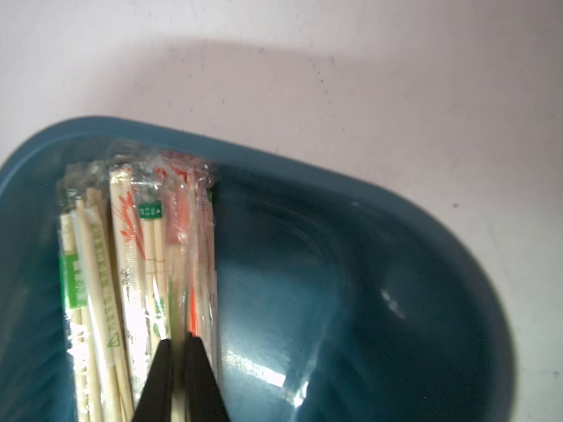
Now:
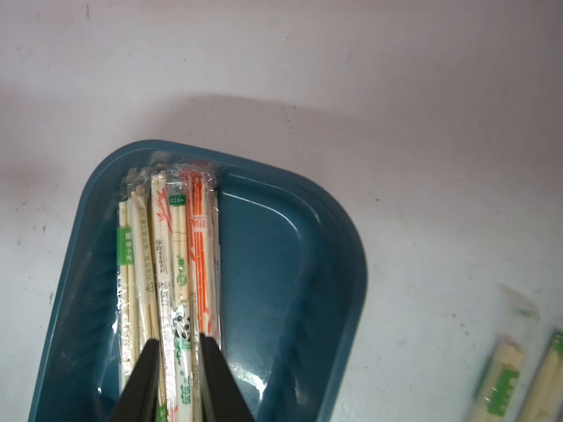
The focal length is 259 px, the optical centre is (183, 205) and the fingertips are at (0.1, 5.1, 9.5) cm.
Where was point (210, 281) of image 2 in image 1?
[203, 329]
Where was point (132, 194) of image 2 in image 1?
[78, 204]
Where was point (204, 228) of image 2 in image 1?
[193, 253]
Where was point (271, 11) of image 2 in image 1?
out of view
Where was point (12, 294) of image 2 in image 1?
out of view
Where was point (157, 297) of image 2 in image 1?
[126, 354]
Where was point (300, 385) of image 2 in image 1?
out of view
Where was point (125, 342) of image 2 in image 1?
[83, 414]
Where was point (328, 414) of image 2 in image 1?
out of view
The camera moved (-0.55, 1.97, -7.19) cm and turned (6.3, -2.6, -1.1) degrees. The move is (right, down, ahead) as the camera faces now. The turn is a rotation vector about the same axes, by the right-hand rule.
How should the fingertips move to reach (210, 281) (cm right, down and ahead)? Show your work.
In image 1: (203, 329)
Lens distortion: small
Without the rotation = (203, 329) rotated by (-6.3, 2.6, 1.1) degrees = (214, 367)
Parallax in y = 367 − 281 = 86 px
Pixels from centre = 367 − 205 = 162 px
Depth = (focal length × move down − pixels from centre × move ahead) / parallax = (259 × 1.97 − 162 × (-7.19)) / 86 = (510.23 − (-1164.78)) / 86 = 1675.01 / 86 = 19.5 cm
Right of the camera ≈ 2.0 cm
Down from the camera ≈ 5.4 cm
From the fingertips = (right, down, depth) − fingertips = (2.0, 5.4, 19.5) − (0.1, 5.1, 9.5) = (1.9, 0.3, 10.0) cm
Between the fingers? no
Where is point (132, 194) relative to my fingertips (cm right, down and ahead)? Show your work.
In image 1: (78, 204)
Lens distortion: small
Without the rotation = (78, 204) rotated by (-6.3, 2.6, 1.1) degrees = (91, 230)
Parallax in x = 91 − 132 = -41 px
Pixels from centre = 91 − 183 = -92 px
Depth = (focal length × move right − pixels from centre × move ahead) / parallax = (259 × (-0.55) − (-92) × (-7.19)) / (-41) = (-142.45 − 661.48) / (-41) = -803.93 / (-41) = 19.6 cm
Right of the camera = (x − centre x) × depth / focal length = (132 − 183) × 19.6 / 259 = -3.9 cm
Down from the camera = (y − centre y) × depth / focal length = (194 − 205) × 19.6 / 259 = -0.8 cm
From the fingertips = (right, down, depth) − fingertips = (-3.9, -0.8, 19.6) − (0.1, 5.1, 9.5) = (-4.0, -5.9, 10.1) cm
Between the fingers? no
